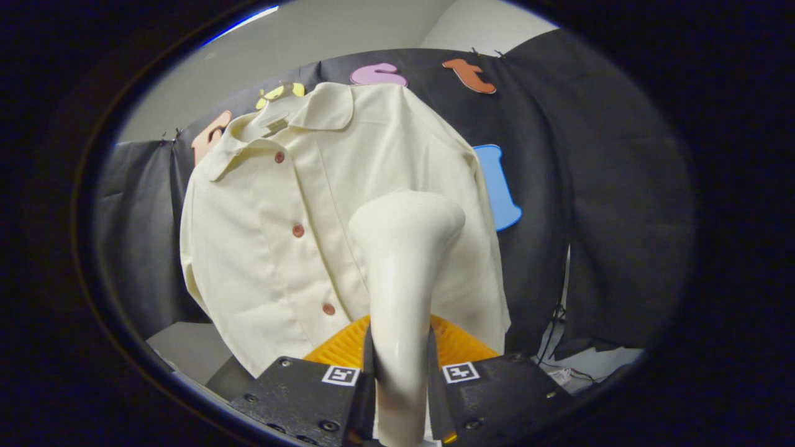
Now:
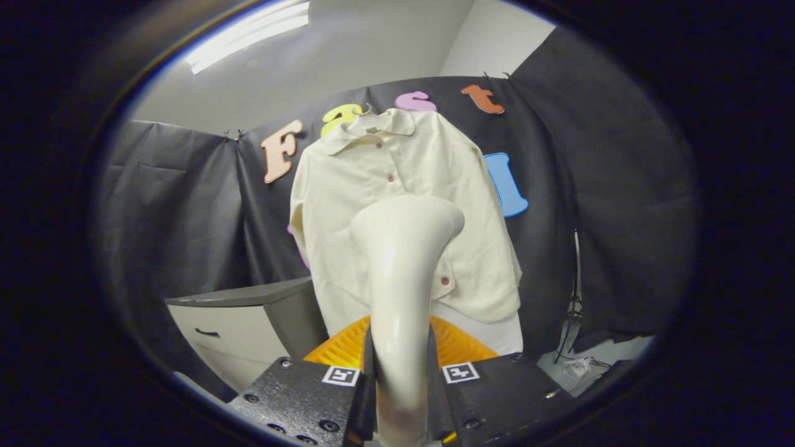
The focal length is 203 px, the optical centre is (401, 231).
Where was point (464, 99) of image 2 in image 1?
[445, 73]
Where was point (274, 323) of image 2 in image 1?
out of view
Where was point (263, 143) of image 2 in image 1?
[193, 142]
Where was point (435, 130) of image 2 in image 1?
[394, 116]
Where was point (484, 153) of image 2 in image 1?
[471, 144]
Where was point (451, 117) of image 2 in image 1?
[425, 95]
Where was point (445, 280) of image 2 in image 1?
hidden
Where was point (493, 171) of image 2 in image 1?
[483, 168]
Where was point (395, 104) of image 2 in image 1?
[350, 79]
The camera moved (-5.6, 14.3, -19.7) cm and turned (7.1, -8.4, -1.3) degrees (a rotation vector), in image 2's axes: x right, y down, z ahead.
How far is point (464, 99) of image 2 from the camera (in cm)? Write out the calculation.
In image 1: (445, 73)
Lens distortion: too large to triangulate
Depth ≈ 77.7 cm
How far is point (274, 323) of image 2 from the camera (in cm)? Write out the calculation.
In image 1: out of view, so can't triangulate
Depth ≈ 23.7 cm
